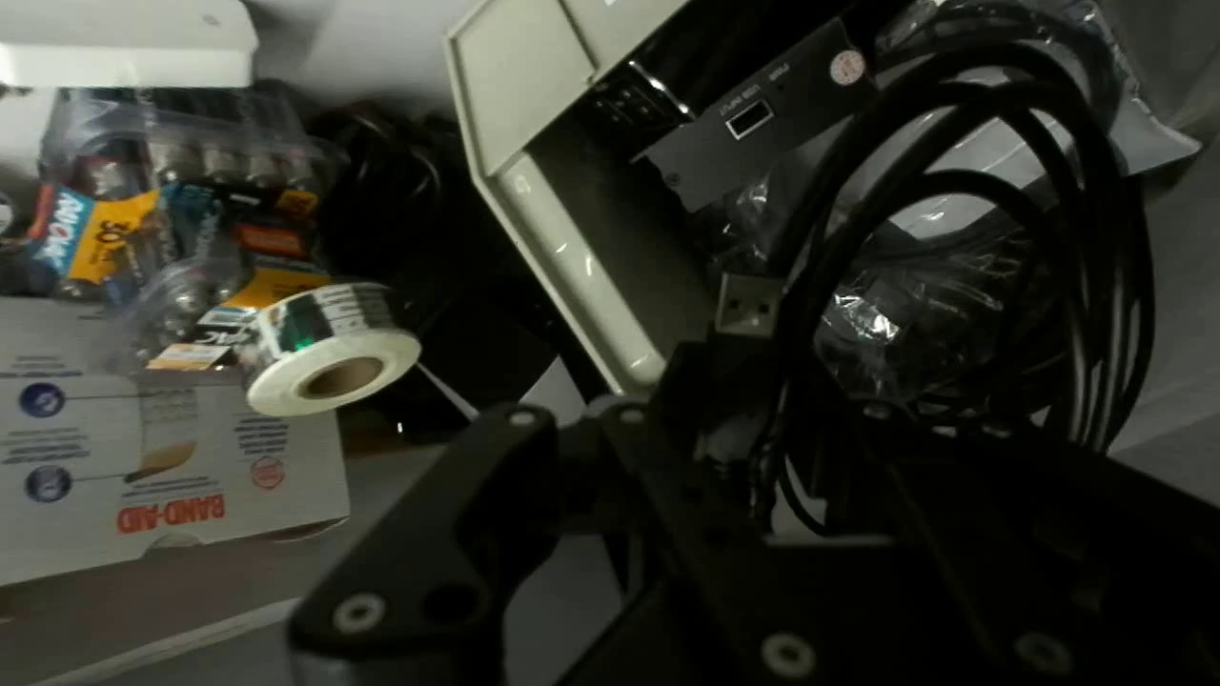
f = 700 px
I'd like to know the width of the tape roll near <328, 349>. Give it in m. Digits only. 0.056
